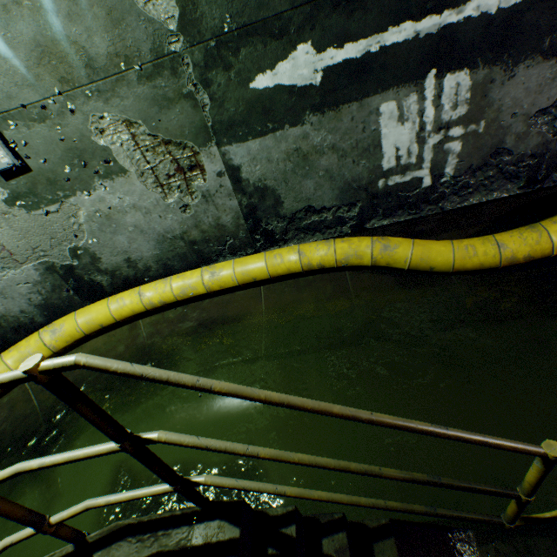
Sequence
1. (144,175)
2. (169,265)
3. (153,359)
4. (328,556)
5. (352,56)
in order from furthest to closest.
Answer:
1. (169,265)
2. (153,359)
3. (144,175)
4. (352,56)
5. (328,556)

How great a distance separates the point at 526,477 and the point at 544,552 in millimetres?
802

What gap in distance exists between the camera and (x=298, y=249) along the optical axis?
3.84 metres

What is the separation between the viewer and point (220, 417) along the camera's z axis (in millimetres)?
3055

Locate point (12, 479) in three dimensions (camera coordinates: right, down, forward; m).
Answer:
(-2.85, 2.16, 2.99)

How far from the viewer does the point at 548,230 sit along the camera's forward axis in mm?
2971

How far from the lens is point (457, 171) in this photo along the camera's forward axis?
11.6 ft

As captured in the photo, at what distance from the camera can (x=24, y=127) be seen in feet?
9.93

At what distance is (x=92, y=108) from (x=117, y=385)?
334 centimetres

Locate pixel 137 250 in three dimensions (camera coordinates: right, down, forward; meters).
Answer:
(-2.07, -0.41, 4.08)

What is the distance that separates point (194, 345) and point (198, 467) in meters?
1.54

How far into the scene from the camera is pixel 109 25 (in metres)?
2.59

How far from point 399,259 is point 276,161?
199 centimetres

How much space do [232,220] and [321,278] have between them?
1514 millimetres

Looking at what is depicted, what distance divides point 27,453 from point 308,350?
11.3 ft

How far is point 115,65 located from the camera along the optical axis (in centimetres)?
283

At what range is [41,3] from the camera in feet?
7.85

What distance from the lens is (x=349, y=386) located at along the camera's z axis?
2936 millimetres

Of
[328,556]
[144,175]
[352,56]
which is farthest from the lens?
[144,175]

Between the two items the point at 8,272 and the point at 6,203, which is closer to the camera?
the point at 6,203

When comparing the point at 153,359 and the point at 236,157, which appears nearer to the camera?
the point at 236,157

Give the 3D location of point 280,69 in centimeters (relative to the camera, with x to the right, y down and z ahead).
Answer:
(2, -220, 293)
